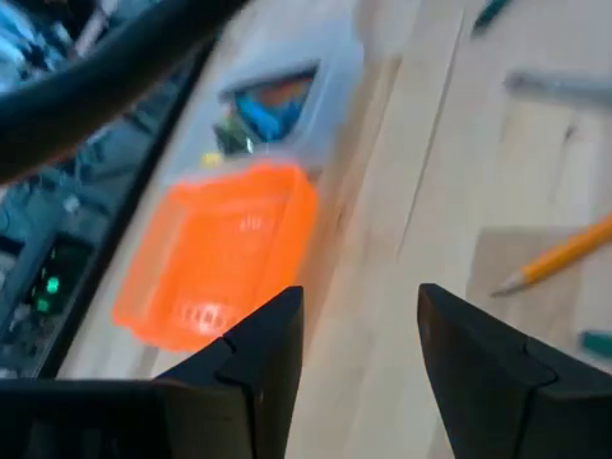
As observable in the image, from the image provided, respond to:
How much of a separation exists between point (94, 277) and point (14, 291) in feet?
8.217

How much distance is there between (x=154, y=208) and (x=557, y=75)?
459 millimetres

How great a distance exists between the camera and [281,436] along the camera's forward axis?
8.0 centimetres

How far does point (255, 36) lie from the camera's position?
55.3cm

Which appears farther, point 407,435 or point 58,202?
point 58,202

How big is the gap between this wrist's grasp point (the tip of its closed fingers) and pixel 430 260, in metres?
0.113

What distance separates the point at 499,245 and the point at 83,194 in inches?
130.61

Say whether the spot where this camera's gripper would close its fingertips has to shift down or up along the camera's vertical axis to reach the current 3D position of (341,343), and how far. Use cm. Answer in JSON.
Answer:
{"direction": "down", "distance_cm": 4.3}

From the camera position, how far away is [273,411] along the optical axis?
72 millimetres

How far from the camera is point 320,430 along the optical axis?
8.32 inches

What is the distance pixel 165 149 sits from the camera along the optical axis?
60.6 centimetres

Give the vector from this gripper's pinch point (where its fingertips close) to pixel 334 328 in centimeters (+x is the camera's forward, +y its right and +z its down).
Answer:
(12.6, 0.1, 3.6)

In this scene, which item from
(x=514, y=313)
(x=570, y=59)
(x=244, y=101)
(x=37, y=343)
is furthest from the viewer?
(x=37, y=343)

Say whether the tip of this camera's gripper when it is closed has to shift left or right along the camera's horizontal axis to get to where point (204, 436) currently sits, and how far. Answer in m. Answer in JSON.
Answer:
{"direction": "left", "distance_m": 0.026}

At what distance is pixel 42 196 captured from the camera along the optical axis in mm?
2942

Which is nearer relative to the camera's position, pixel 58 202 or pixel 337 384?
pixel 337 384

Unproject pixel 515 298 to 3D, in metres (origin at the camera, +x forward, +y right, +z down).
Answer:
(0.171, 0.090, 0.030)

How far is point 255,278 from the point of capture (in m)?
0.304

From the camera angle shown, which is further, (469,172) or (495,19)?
(495,19)

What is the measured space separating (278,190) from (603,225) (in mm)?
213

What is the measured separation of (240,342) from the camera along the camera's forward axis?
7.3 centimetres

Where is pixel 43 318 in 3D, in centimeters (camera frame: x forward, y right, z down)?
(272.6, -169.4, 57.5)

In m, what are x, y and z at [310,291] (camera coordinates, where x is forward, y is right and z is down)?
(0.262, 0.003, 0.039)

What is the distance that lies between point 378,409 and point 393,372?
0.061 ft

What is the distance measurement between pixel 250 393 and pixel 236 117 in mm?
384

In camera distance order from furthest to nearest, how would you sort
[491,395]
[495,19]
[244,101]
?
[244,101]
[495,19]
[491,395]

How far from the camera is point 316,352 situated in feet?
0.776
